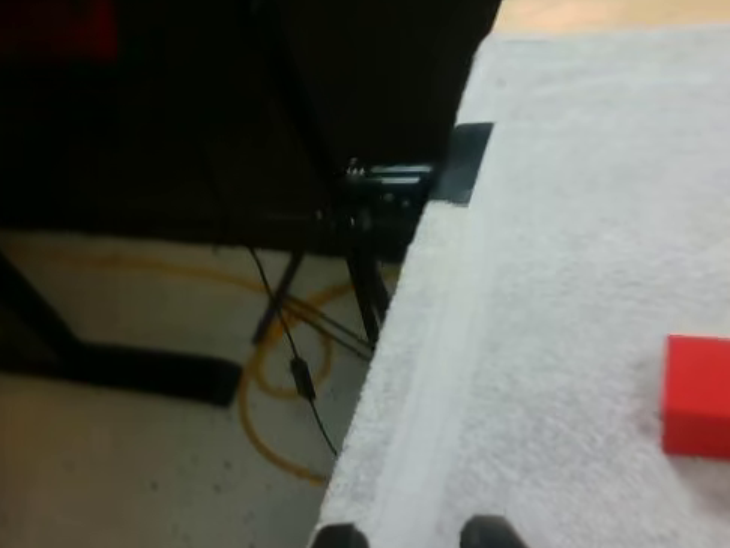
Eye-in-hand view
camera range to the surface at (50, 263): 1.7 m
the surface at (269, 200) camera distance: 1.5 m
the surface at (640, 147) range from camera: 0.5 m
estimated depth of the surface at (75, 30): 1.3 m
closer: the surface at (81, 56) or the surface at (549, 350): the surface at (549, 350)
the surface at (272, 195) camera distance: 1.5 m
